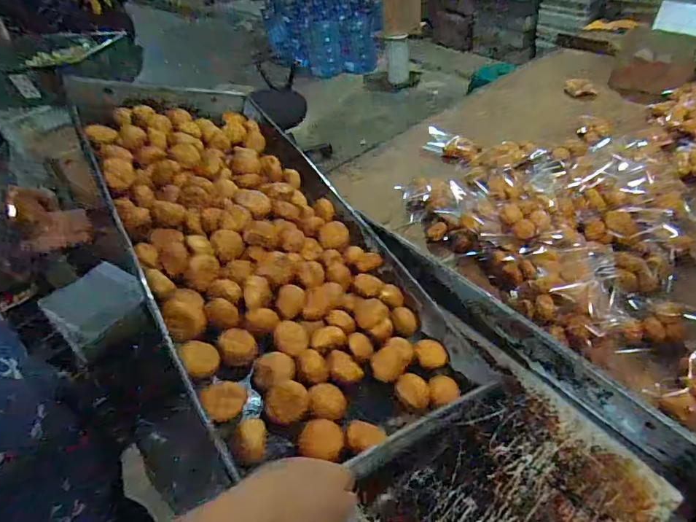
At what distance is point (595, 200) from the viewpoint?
0.999 meters

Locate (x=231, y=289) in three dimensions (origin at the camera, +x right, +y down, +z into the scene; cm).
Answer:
(-15.6, 3.9, 63.0)

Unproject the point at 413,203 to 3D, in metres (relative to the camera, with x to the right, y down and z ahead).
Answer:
(0.166, -0.143, 1.132)

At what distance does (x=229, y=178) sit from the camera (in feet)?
2.679

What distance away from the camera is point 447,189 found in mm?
1141

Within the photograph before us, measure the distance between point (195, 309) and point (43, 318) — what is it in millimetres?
276

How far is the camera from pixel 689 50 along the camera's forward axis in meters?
1.437

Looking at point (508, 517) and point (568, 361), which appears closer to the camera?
point (508, 517)

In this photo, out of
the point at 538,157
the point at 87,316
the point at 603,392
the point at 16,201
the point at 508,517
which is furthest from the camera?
the point at 538,157

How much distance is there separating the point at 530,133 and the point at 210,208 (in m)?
1.377

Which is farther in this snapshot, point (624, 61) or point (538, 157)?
point (624, 61)

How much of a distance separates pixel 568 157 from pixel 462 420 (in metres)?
0.922

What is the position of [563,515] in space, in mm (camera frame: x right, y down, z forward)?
(258, 303, 527)

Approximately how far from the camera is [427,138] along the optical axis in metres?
1.420

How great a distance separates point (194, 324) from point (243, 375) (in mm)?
87

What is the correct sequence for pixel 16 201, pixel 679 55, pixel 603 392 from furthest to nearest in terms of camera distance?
pixel 679 55
pixel 16 201
pixel 603 392

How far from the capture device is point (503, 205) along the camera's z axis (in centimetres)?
97.9

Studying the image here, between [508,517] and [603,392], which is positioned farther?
[603,392]

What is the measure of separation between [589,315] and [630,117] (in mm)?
1158

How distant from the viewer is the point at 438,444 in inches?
23.76

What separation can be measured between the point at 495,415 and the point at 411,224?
60.0 cm

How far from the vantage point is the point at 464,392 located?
2.101 ft

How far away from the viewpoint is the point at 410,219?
1.136 meters
